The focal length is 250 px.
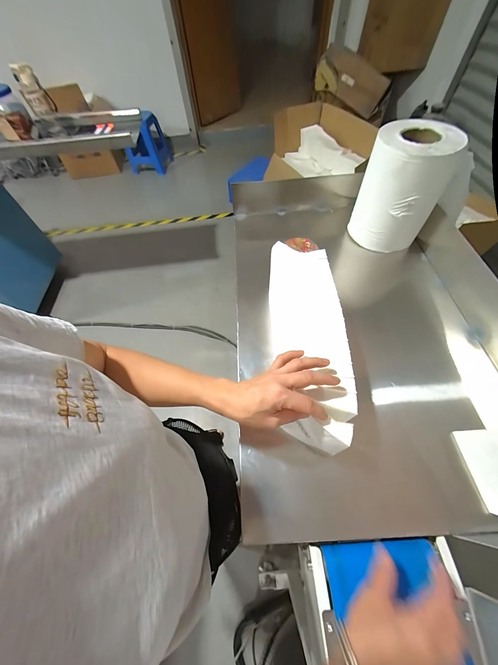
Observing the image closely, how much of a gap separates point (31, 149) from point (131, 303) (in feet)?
3.745

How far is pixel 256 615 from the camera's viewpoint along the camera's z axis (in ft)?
3.008

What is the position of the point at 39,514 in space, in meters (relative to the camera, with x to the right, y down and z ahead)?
(-0.121, 0.105, 0.143)

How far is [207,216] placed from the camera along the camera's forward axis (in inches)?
95.61

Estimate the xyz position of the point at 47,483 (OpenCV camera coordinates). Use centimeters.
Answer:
(-12.6, 9.5, 15.5)

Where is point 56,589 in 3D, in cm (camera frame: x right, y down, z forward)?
(-10.7, 14.3, 13.7)

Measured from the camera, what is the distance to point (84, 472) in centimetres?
17.5

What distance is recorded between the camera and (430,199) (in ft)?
1.813

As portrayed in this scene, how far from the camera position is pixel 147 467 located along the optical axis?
0.720ft

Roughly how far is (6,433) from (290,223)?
33.37 inches

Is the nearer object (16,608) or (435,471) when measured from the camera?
(16,608)

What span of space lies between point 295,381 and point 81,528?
24.2 cm

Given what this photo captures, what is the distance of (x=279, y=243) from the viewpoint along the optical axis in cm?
52.8

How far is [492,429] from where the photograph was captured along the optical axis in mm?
419

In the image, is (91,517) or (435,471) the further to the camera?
(435,471)

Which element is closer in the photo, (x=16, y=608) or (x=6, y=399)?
(x=16, y=608)

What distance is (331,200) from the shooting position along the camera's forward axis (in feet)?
2.645

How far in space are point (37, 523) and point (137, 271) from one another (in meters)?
2.135

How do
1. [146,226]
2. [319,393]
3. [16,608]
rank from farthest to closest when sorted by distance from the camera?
[146,226] → [319,393] → [16,608]

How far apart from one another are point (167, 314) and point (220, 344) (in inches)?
29.85

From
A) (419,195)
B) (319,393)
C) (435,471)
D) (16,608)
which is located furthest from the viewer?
(419,195)

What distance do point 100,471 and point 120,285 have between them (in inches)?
83.84

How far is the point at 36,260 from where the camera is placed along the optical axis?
64.03 inches
